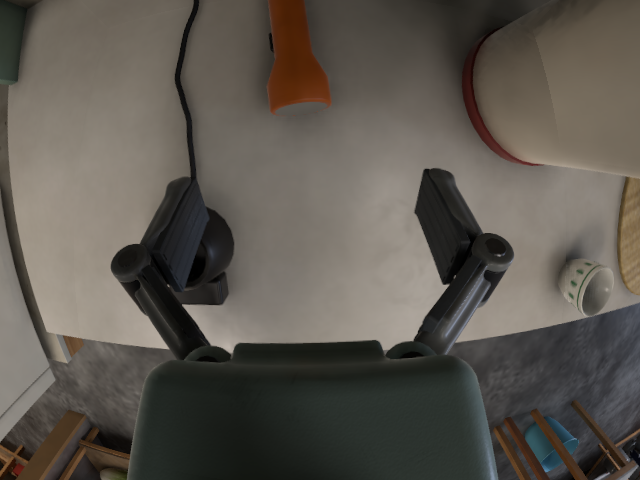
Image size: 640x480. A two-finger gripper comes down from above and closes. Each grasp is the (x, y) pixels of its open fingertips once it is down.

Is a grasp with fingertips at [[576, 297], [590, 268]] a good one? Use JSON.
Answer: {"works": false, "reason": "too_narrow"}

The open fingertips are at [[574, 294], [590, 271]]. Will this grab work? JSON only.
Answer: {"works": false, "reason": "too_narrow"}

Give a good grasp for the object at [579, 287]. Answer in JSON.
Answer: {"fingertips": [[567, 313], [597, 252]]}

